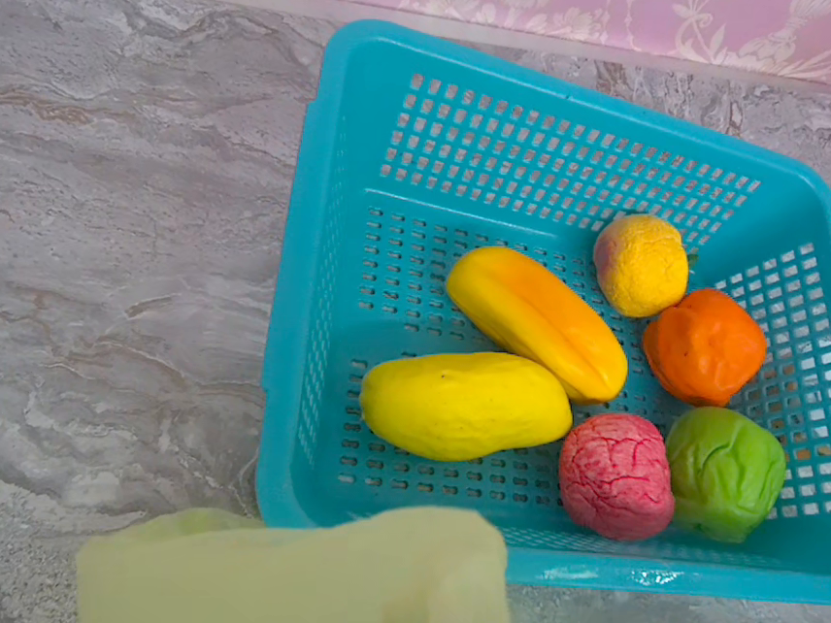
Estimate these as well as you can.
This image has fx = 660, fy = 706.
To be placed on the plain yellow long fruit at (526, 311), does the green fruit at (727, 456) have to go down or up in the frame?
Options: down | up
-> up
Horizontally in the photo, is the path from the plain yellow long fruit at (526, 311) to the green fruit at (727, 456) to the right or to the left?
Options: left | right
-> right
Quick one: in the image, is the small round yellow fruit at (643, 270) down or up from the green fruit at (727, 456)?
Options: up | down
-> up
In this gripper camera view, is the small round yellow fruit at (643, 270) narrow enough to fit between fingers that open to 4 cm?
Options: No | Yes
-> No
